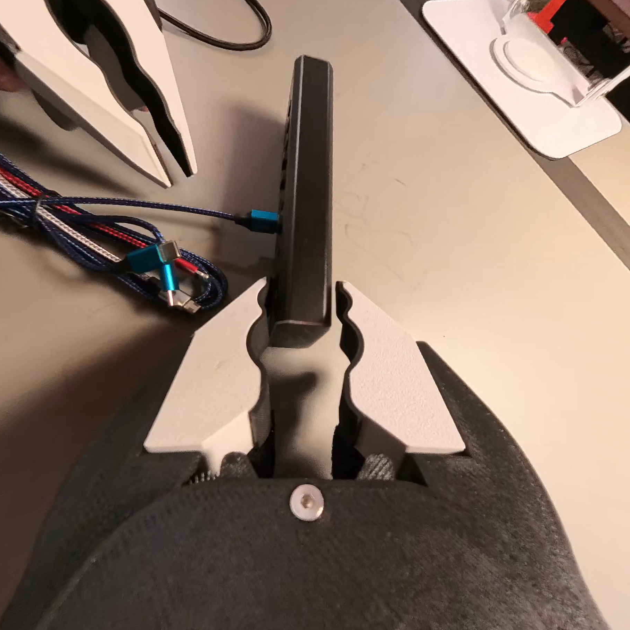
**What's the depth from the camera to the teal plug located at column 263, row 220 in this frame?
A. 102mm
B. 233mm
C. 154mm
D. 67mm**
C. 154mm

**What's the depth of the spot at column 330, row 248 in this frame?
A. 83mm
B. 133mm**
B. 133mm

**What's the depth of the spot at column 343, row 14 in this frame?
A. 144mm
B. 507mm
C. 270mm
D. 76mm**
C. 270mm

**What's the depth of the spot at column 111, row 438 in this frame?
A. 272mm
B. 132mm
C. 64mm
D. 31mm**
C. 64mm

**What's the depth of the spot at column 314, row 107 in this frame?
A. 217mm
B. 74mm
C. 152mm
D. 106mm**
C. 152mm

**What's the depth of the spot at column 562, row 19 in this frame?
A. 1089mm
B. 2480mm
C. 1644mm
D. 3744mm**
A. 1089mm

